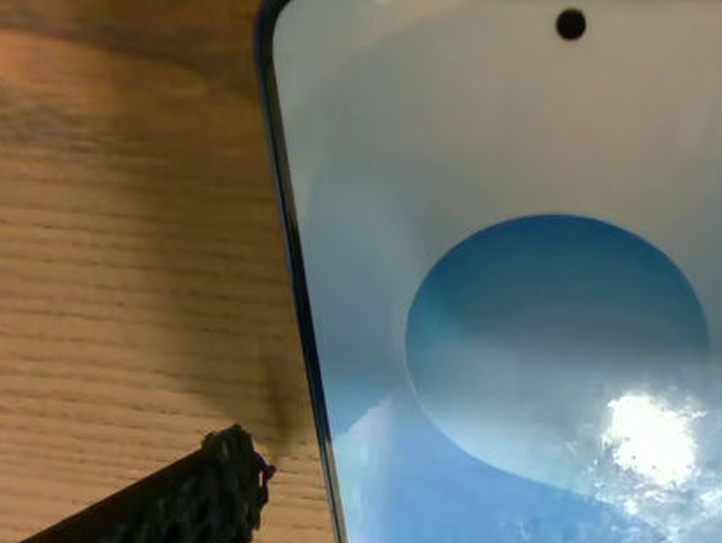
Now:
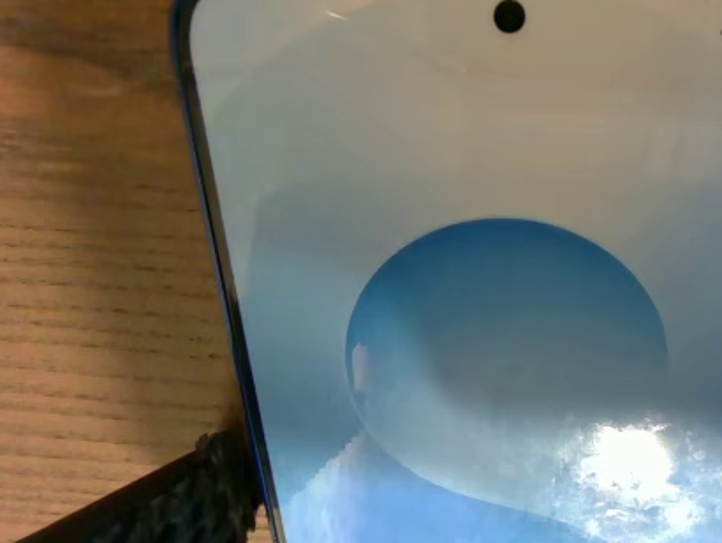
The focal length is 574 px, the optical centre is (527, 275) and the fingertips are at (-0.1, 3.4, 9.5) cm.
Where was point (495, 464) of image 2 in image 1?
[539, 443]
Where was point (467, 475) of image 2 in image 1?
[511, 452]
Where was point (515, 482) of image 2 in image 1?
[557, 461]
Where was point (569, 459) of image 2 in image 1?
[612, 442]
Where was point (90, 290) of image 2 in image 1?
[171, 274]
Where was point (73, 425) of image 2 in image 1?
[150, 398]
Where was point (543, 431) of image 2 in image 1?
[585, 413]
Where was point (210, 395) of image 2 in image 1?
[272, 373]
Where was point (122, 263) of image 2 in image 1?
[200, 250]
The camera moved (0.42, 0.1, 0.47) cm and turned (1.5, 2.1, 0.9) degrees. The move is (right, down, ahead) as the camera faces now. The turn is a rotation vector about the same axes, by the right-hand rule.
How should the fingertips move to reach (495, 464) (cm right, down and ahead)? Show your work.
Match in image 1: (539, 443)
Lens distortion: small
Corrected for the turn = (539, 443) rotated by (-1.5, -2.1, -0.9) degrees = (521, 459)
Shift in x = 521 − 495 = 26 px
Pixels from centre = 521 − 527 = -6 px
Depth = (focal length × move right − pixels from centre × move ahead) / shift = (574 × 0.42 − (-6) × 0.47) / 26 = (241.08 − (-2.82)) / 26 = 243.9 / 26 = 9.4 cm
Right of the camera = (x − centre x) × depth / focal length = (495 − 527) × 9.4 / 574 = -0.5 cm
Down from the camera = (y − centre y) × depth / focal length = (464 − 275) × 9.4 / 574 = 3.1 cm
From the fingertips = (right, down, depth) − fingertips = (-0.5, 3.1, 9.4) − (-0.1, 3.4, 9.5) = (-0.4, -0.3, -0.1) cm
Between the fingers? yes
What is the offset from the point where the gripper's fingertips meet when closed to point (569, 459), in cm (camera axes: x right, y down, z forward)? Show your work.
Match in image 1: (612, 442)
Lens distortion: small
Corrected for the turn = (612, 442) rotated by (-1.5, -2.1, -0.9) degrees = (594, 456)
Shift in x = 594 − 569 = 25 px
Pixels from centre = 594 − 527 = 67 px
Depth = (focal length × move right − pixels from centre × move ahead) / shift = (574 × 0.42 − 67 × 0.47) / 25 = (241.08 − 31.49) / 25 = 209.59 / 25 = 8.4 cm
Right of the camera = (x − centre x) × depth / focal length = (569 − 527) × 8.4 / 574 = 0.6 cm
Down from the camera = (y − centre y) × depth / focal length = (459 − 275) × 8.4 / 574 = 2.7 cm
From the fingertips = (right, down, depth) − fingertips = (0.6, 2.7, 8.4) − (-0.1, 3.4, 9.5) = (0.7, -0.7, -1.1) cm
Between the fingers? maybe
